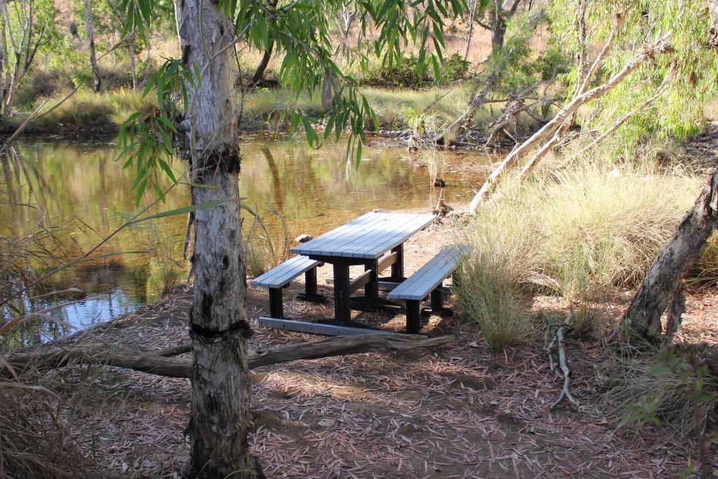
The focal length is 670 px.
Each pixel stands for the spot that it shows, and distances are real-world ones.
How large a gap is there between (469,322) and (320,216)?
5097mm

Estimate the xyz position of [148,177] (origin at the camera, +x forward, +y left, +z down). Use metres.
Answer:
(2.39, 0.76, -0.22)

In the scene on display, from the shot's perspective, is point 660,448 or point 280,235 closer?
point 660,448

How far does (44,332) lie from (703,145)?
13507mm

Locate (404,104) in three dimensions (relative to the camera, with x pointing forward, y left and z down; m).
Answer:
(20.29, -1.38, -4.09)

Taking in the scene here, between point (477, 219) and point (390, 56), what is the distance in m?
3.94

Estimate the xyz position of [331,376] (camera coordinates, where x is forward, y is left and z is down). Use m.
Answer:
(4.26, 0.18, 0.87)

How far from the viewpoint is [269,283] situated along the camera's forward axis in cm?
491

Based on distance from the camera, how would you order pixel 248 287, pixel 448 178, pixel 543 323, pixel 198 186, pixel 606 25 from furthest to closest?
pixel 448 178 → pixel 606 25 → pixel 248 287 → pixel 543 323 → pixel 198 186

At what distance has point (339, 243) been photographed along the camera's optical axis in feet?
16.7

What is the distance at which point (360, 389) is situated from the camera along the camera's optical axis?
4.07 metres

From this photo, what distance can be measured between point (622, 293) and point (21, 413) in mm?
4562

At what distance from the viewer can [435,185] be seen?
38.8ft

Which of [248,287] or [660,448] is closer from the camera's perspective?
[660,448]

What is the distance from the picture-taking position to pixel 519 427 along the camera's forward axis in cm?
361

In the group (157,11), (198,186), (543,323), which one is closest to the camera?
(198,186)

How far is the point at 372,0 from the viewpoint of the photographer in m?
2.84

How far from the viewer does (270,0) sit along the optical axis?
240 cm

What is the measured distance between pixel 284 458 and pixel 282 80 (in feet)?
6.14

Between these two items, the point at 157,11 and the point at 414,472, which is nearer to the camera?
the point at 414,472

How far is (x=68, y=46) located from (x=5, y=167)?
1275 cm

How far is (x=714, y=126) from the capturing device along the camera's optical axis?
15.4 meters

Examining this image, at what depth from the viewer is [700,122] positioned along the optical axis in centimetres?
729
